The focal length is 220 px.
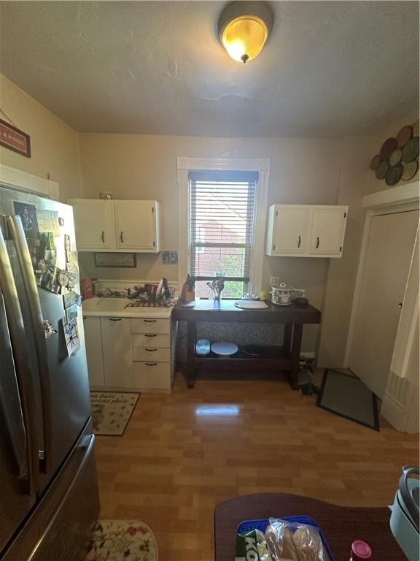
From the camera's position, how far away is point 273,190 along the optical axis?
2.55 m

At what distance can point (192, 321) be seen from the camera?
233cm

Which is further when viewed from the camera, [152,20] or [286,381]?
[286,381]

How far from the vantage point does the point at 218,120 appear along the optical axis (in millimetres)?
2094

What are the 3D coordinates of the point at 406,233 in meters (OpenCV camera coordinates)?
(1.83, -0.44, 2.05)

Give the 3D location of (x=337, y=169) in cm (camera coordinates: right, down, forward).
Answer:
(145, -126, 249)

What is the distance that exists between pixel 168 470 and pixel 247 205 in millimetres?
2592

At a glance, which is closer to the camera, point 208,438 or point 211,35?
point 211,35

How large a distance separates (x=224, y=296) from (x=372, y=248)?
5.78 feet

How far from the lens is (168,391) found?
2.31 meters

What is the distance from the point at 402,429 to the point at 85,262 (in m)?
3.60

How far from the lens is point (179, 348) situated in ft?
9.16

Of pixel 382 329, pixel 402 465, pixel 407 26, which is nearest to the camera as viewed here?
pixel 407 26

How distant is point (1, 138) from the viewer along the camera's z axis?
156 cm

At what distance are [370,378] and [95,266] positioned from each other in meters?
3.45

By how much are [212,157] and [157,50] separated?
1210mm

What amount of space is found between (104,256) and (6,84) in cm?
156

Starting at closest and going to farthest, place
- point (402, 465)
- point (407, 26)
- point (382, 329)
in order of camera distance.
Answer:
1. point (407, 26)
2. point (402, 465)
3. point (382, 329)

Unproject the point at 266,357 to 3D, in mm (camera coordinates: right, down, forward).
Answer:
(649, 884, 2521)

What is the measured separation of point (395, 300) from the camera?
2164mm

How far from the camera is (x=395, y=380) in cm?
203

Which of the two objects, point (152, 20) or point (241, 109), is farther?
point (241, 109)

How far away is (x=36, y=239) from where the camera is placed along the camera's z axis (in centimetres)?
81
